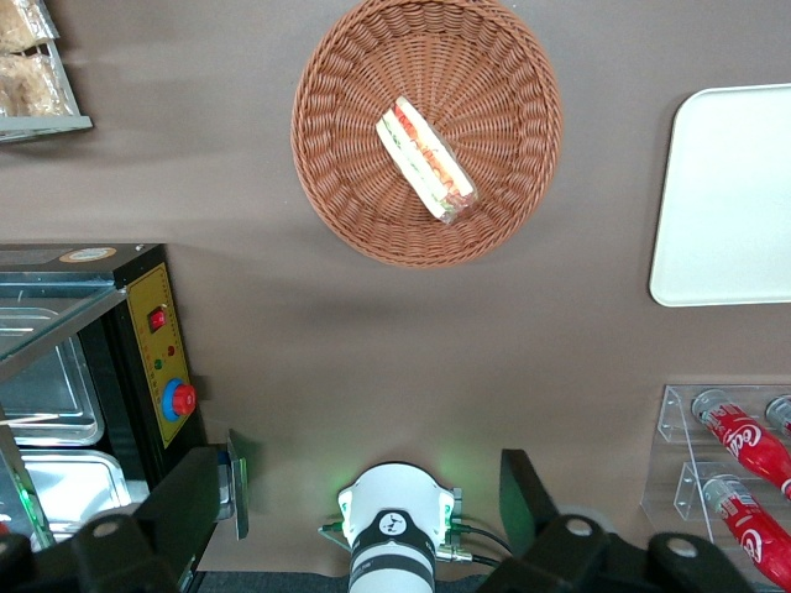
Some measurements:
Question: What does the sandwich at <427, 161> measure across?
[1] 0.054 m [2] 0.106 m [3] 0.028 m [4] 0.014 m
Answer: 1

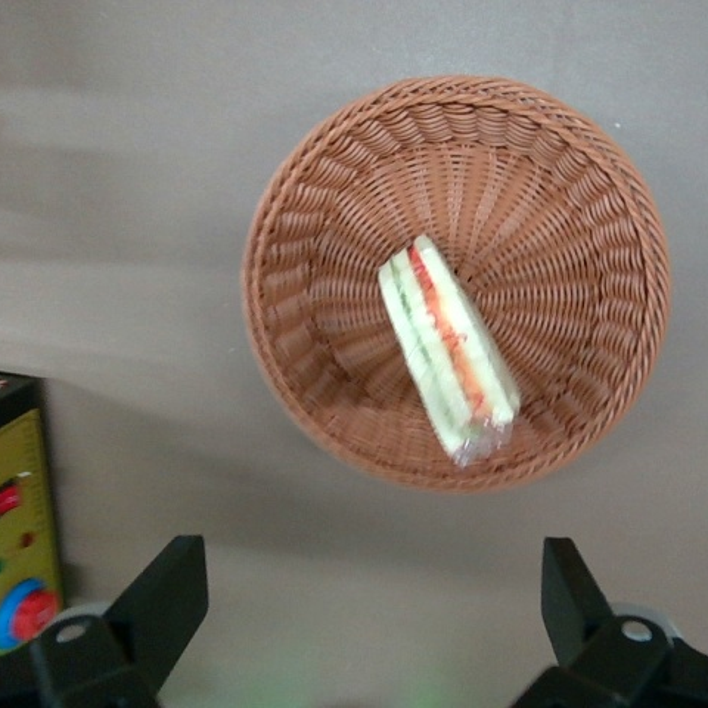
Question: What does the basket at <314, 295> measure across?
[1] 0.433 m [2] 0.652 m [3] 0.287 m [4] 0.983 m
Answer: 3

